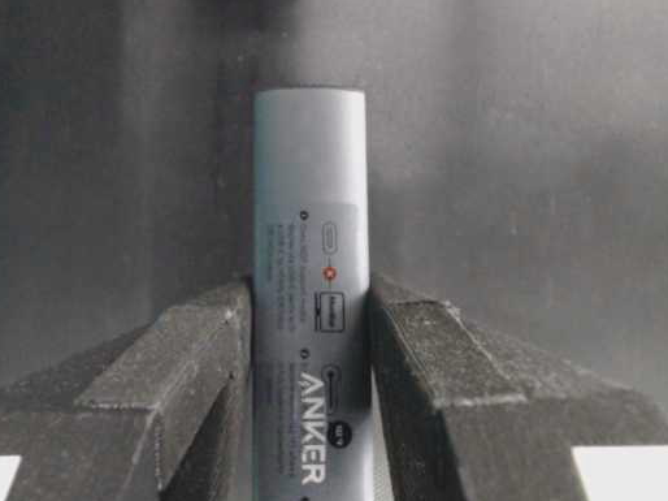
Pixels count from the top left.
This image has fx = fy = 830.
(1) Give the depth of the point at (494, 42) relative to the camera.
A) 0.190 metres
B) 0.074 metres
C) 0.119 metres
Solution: A
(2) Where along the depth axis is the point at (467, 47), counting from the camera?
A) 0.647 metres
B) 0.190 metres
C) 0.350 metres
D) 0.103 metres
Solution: B
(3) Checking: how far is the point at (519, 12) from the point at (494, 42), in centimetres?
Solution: 0.9 centimetres
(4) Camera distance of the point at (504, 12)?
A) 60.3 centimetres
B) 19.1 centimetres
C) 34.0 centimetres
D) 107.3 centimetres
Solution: B
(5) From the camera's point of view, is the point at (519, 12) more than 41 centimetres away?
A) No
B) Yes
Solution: A
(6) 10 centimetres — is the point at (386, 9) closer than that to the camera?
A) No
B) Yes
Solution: A
